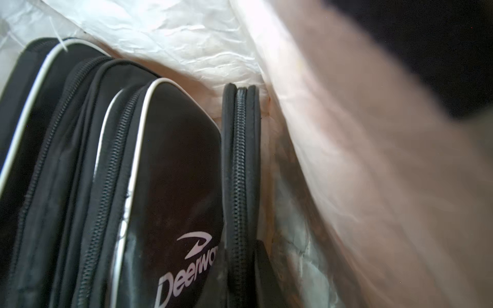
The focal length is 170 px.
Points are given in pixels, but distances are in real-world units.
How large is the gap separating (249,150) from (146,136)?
72 mm

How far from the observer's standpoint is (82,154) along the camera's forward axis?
104mm

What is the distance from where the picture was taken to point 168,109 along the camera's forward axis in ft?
0.43

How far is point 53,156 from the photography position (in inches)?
3.90

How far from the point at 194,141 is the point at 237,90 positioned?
68 mm

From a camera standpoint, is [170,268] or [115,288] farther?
[170,268]

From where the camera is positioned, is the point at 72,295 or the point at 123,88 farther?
the point at 123,88

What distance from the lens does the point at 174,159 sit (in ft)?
0.43

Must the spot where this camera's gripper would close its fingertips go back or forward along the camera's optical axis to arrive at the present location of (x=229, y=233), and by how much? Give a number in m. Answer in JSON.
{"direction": "back", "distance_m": 0.017}

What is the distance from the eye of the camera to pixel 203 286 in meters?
0.07

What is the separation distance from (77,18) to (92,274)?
0.16m

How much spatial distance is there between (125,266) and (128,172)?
0.05 meters

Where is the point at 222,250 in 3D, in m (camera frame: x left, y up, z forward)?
(0.008, -0.044, 0.084)

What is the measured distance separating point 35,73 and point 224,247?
154 millimetres

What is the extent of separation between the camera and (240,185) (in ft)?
0.27

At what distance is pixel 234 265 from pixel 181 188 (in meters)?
0.07

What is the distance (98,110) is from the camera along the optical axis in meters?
0.11

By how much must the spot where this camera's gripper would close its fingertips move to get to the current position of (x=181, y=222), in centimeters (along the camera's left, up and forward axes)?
(4.2, 0.4, 3.1)

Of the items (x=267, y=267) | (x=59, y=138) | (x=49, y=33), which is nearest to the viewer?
(x=267, y=267)

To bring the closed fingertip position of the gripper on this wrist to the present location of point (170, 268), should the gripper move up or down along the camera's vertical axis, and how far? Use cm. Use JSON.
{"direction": "down", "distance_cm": 1.9}

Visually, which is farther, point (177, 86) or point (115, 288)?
point (177, 86)

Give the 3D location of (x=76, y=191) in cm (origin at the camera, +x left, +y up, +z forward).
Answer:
(9.3, -2.0, 9.9)

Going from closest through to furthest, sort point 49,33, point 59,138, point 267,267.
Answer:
point 267,267 < point 59,138 < point 49,33

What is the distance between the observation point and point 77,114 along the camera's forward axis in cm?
11.1

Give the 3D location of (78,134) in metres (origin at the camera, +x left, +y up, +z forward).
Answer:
(0.099, 0.011, 0.107)

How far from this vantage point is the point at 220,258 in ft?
0.26

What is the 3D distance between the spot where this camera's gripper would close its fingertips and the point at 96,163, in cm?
9.5
